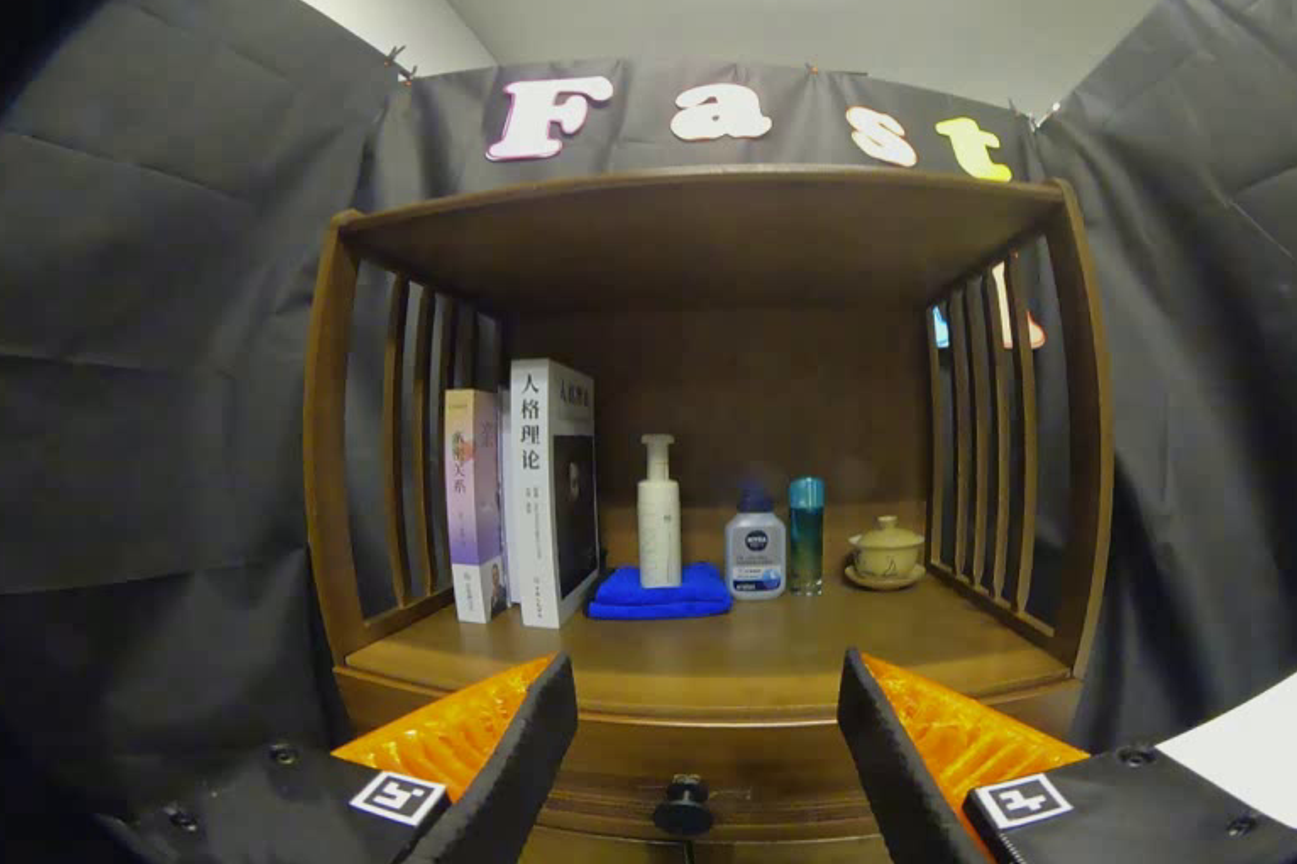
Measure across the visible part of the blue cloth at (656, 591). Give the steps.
Physical size ≈ 12.4 cm
Edges: (595, 595), (727, 588)
Size in the image = √((727 − 595)² + (595 − 588)²) = 132 px
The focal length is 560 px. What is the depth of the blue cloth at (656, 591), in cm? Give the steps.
Depth = focal length × physical size ÷ size in the image = 560 × 12.4 ÷ 132 = 52.6 cm
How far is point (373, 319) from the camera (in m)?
0.844
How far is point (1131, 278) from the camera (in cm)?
94.8
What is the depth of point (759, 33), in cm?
177.9
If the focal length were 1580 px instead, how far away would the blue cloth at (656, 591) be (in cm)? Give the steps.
Depth = focal length × physical size ÷ size in the image = 1580 × 12.4 ÷ 132 = 148.4 cm
